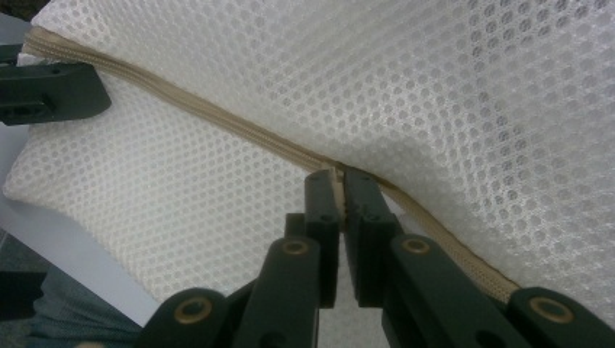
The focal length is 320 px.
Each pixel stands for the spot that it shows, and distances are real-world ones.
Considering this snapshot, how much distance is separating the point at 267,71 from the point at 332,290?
7.8cm

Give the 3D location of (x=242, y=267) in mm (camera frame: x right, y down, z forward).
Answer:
(-26, 37, 126)

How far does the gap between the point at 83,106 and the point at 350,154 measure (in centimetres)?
9.7

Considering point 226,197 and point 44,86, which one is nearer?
point 44,86

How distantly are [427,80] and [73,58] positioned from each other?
123 millimetres

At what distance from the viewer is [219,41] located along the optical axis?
0.112 metres

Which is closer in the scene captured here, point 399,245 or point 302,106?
point 399,245

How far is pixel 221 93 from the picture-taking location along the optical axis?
0.411 feet

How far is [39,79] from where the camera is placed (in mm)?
99

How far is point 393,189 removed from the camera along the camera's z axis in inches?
4.29

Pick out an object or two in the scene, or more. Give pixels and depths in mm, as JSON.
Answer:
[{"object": "beige zipper", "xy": [218, 115], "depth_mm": 131}]

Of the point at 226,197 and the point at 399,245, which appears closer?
the point at 399,245

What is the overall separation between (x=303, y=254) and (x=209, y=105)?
0.287 feet

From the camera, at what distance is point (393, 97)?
0.111m

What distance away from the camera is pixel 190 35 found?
4.44 inches

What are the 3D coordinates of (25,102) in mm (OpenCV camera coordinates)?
(-91, -23, 101)

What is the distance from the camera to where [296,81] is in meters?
0.114

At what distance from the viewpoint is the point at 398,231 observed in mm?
76
